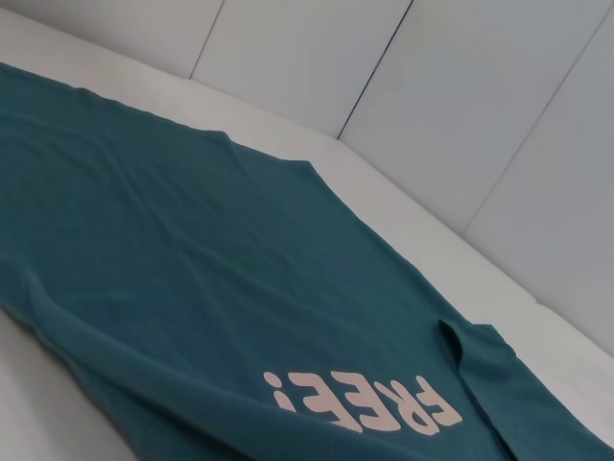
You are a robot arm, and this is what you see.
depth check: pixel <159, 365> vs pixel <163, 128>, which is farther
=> My answer is pixel <163, 128>.
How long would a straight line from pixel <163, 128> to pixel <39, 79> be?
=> They're about 14.0 cm apart.
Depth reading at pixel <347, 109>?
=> It's roughly 129.5 cm from the lens.
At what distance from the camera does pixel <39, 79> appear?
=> 63.0 cm from the camera.
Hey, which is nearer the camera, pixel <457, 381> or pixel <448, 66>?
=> That's pixel <457, 381>.
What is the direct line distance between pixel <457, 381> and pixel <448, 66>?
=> It comes to 80.1 cm.
